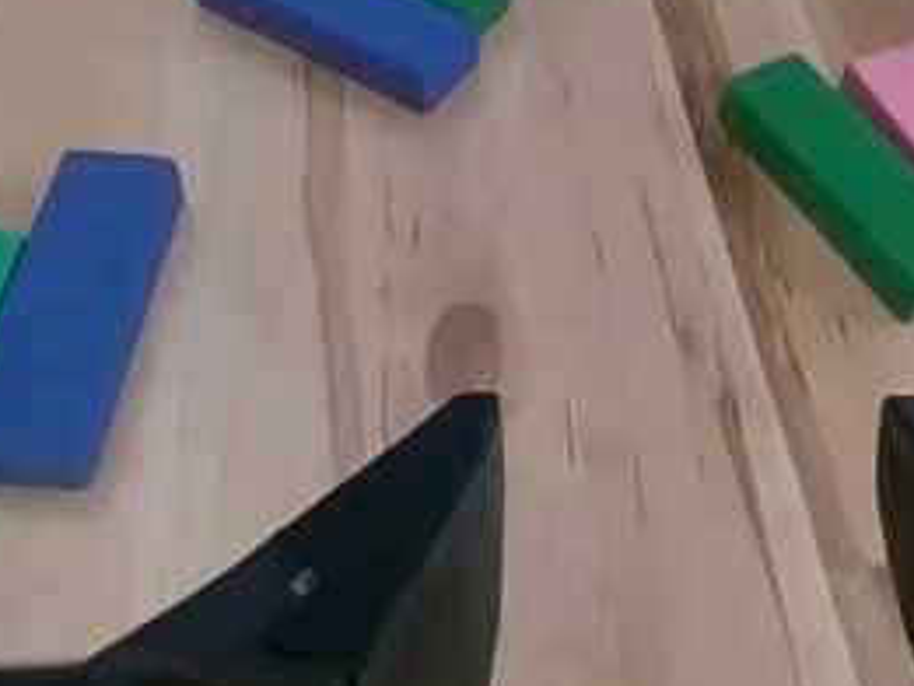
<question>How wide is the blue block at x=36, y=407, for grasping purposes?</question>
<answer>2.9 centimeters</answer>
<question>Camera distance of the pink block at x=898, y=82?</question>
<answer>29.5 centimeters</answer>
